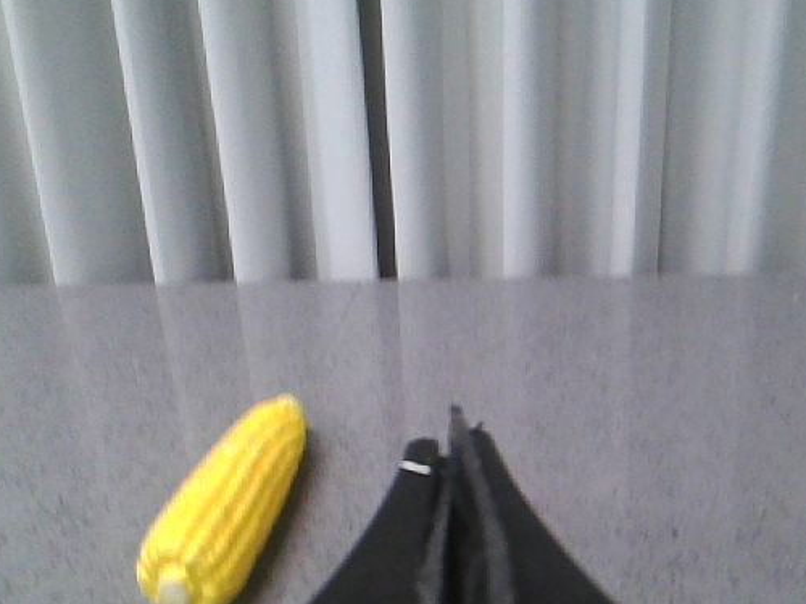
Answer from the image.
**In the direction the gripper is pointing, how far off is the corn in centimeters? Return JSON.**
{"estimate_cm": 20.1}

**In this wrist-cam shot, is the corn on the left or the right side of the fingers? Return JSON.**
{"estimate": "left"}

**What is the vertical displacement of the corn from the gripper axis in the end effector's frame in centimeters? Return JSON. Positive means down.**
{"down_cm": 16.9}

